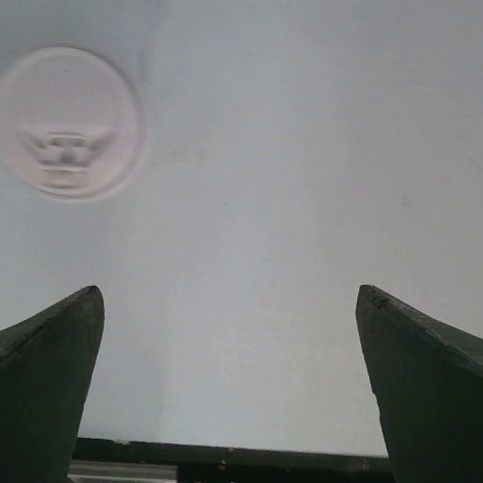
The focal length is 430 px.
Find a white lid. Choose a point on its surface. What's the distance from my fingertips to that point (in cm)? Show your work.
Where the fingertips would meet: pixel (229, 294), depth ~ 14.9 cm
White lid: pixel (67, 123), depth ~ 23.8 cm
Ahead = object depth - fingertip depth = 23.8 - 14.9 = 8.9 cm
Right of the fingertips ~ -9.0 cm
Down from the fingertips ~ -8.4 cm
Distance = sqrt(ahead**2 + right**2 + down**2) = sqrt(8.9**2 + (-9.0)**2 + (-8.4)**2) = 15.2 cm
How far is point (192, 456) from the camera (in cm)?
39.5
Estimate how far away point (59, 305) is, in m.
0.122
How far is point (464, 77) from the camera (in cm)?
35.5
